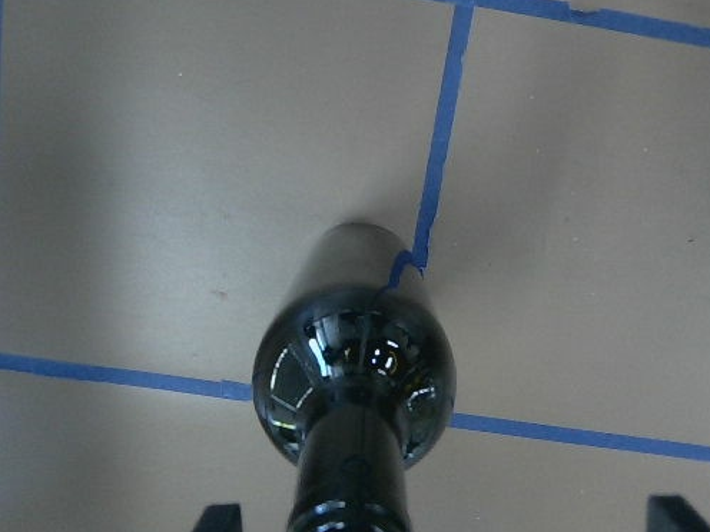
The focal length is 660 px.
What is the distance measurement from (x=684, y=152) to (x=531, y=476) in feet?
0.701

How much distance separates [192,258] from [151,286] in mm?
30

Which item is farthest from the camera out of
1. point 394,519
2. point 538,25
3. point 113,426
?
point 113,426

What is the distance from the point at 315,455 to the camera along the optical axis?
6.63 inches

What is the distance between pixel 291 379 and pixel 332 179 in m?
0.174

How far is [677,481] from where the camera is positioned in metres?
0.403

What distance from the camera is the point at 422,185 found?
1.200 feet

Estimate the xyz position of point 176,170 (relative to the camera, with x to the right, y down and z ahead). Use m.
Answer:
(-0.097, -0.052, 0.369)

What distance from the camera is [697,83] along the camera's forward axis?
348 mm

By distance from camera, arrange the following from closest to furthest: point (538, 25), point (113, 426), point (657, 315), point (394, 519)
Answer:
1. point (394, 519)
2. point (538, 25)
3. point (657, 315)
4. point (113, 426)

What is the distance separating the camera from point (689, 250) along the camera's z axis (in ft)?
1.212

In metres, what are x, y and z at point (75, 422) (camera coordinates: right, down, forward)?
(-0.167, 0.094, 0.405)

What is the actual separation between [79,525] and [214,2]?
12.70 inches

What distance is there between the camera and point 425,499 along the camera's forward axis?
16.18 inches

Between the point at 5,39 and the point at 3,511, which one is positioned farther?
the point at 3,511

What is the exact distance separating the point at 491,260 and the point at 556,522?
17.7 centimetres

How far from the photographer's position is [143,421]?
404 millimetres

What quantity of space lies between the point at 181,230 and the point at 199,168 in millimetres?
37

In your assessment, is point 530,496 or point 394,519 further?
point 530,496

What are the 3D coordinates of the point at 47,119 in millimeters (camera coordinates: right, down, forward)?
(-164, -79, 365)

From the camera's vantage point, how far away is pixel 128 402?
40.2cm

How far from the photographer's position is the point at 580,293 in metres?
0.377

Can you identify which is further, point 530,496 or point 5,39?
point 530,496
